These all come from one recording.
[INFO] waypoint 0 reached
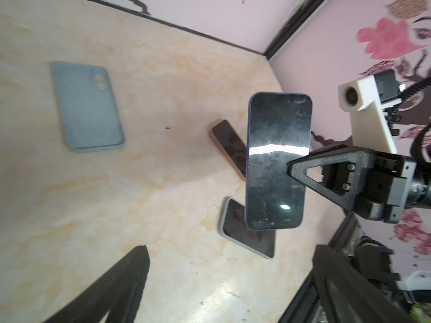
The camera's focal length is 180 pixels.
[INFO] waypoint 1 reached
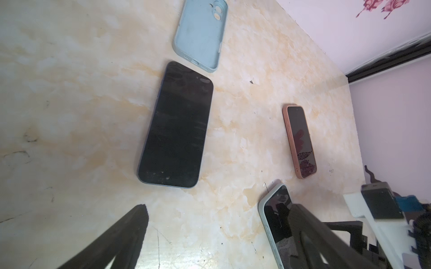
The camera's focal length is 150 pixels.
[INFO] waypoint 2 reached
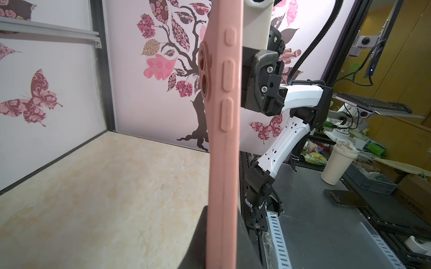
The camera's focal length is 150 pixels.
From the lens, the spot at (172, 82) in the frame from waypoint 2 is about 29.2 in away.
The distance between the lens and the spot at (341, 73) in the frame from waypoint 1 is 24.8 in.
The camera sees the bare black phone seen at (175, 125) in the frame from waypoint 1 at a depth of 7.4 in.
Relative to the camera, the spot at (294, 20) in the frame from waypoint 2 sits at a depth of 23.8 in.
